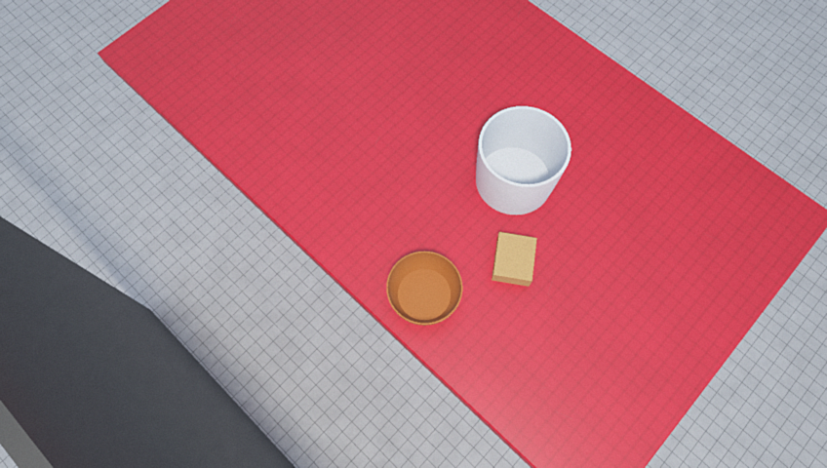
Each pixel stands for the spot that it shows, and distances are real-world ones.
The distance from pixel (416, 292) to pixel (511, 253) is 14.5 centimeters.
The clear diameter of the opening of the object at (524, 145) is 11.9 centimeters.
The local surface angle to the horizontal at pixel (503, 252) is 0°.
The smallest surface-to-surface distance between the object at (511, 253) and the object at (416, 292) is 4.8 centimeters.
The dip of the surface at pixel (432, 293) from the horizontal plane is 0°.
